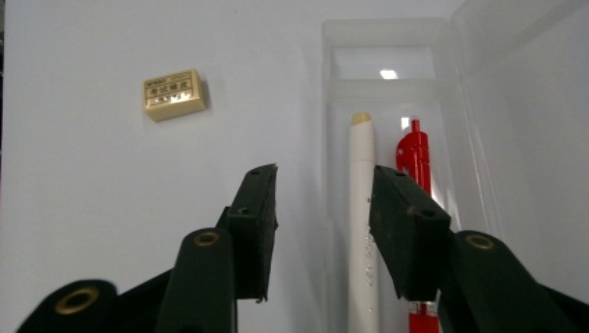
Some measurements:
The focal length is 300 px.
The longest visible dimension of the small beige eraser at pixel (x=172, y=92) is 3.4 cm.
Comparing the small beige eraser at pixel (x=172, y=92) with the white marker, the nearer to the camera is the white marker.
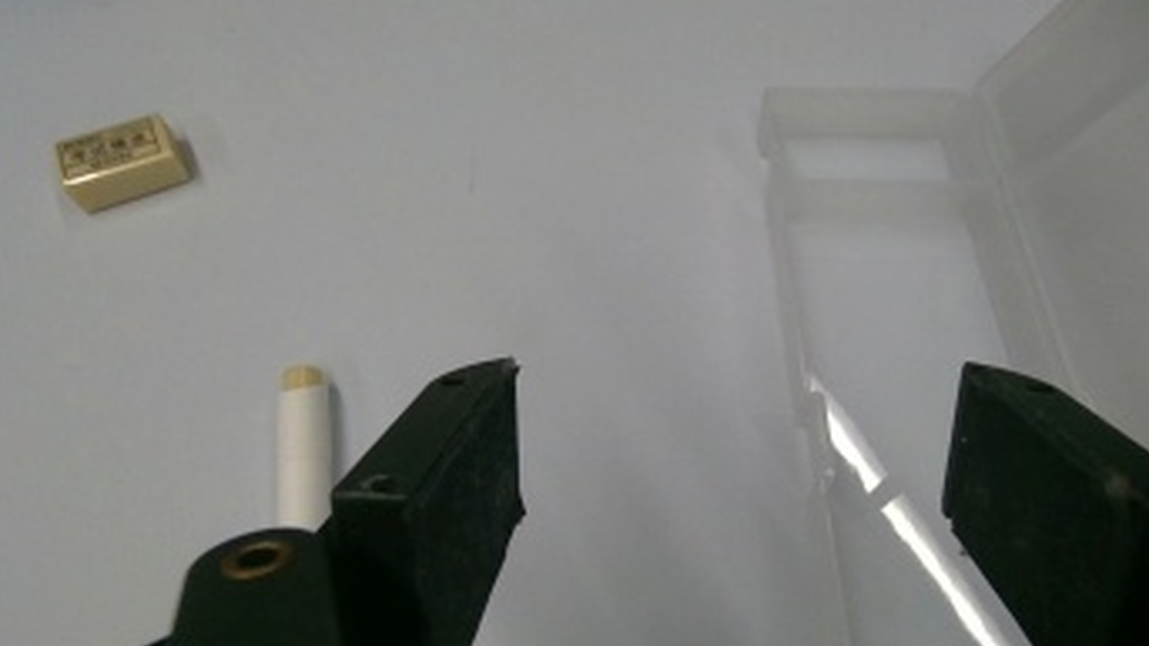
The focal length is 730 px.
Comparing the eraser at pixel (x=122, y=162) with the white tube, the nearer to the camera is the white tube.
